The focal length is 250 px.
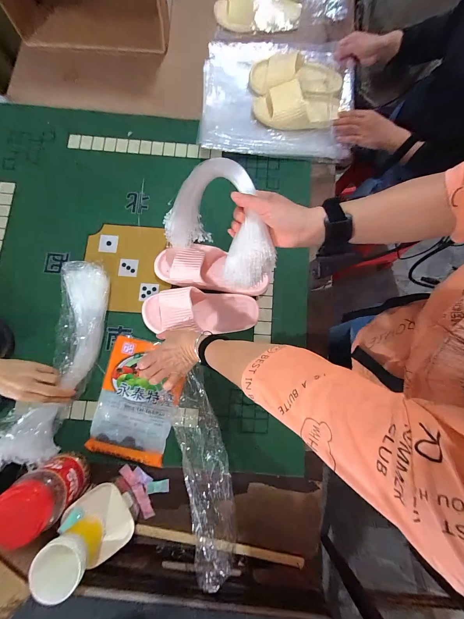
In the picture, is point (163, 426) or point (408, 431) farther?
point (163, 426)

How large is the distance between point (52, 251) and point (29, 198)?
139mm

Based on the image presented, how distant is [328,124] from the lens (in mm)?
666

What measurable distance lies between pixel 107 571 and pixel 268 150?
96.3cm

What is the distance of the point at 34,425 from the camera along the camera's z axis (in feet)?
1.611

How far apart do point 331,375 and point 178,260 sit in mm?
435

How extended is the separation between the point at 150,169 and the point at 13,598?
83.7 cm

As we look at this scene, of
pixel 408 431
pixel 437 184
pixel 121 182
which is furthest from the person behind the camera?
pixel 121 182

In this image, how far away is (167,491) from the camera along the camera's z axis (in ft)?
1.718

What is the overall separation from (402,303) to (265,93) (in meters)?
0.659

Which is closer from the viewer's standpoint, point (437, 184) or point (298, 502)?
point (437, 184)

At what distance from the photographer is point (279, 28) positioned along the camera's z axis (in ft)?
2.364

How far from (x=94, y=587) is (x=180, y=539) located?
15.7cm

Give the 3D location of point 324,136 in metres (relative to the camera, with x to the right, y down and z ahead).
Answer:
(0.245, -0.460, 0.660)

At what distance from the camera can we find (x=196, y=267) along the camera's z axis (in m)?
0.538

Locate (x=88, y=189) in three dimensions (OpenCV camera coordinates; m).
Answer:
(-0.361, -0.301, 0.624)

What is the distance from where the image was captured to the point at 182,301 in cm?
52.8

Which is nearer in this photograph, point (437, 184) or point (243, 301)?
point (437, 184)

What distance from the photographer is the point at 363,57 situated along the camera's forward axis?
0.662m

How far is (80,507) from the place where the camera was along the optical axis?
45.6 cm

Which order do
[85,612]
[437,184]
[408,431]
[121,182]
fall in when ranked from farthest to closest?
[121,182], [85,612], [437,184], [408,431]

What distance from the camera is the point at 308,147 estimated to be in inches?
25.62

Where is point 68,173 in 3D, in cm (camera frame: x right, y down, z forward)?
(-40.6, -33.6, 61.5)
